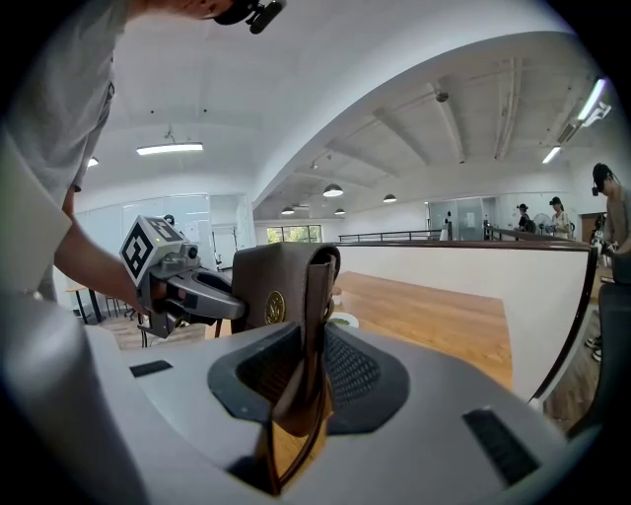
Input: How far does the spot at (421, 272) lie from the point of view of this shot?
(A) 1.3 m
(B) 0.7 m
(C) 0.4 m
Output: (B)
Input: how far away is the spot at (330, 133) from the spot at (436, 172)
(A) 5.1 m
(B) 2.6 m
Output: (A)
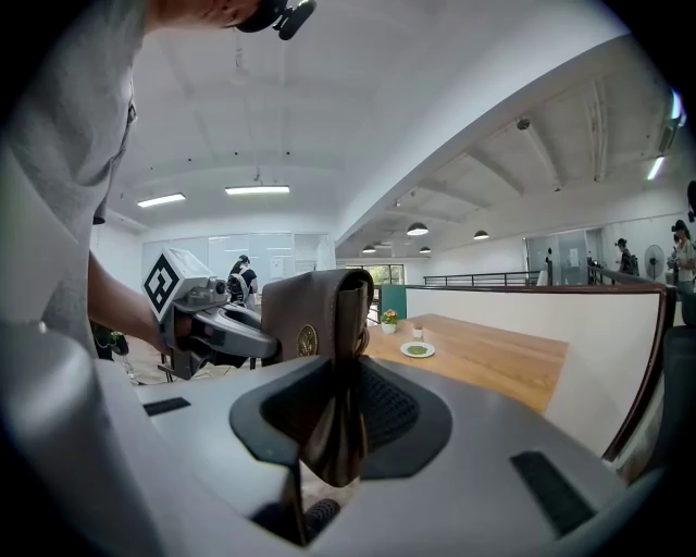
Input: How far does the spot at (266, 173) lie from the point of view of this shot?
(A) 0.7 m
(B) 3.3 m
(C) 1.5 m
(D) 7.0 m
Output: (B)
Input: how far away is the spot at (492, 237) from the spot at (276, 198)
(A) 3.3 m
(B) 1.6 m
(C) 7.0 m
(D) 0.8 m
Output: (C)
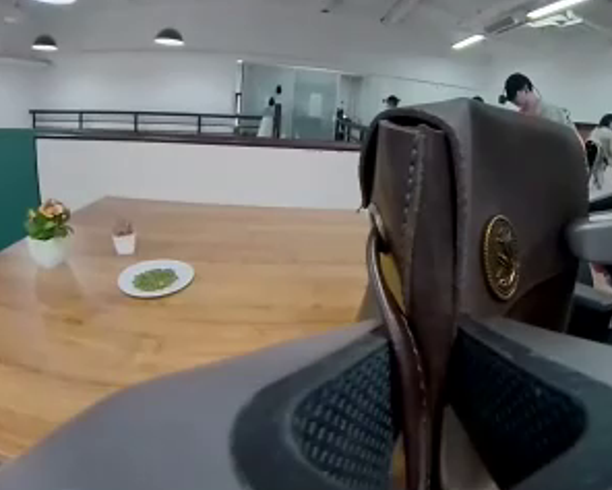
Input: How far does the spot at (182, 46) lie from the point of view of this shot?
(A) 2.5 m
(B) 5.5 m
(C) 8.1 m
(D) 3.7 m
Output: (B)
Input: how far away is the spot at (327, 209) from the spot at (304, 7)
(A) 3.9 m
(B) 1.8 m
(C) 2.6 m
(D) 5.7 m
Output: (D)
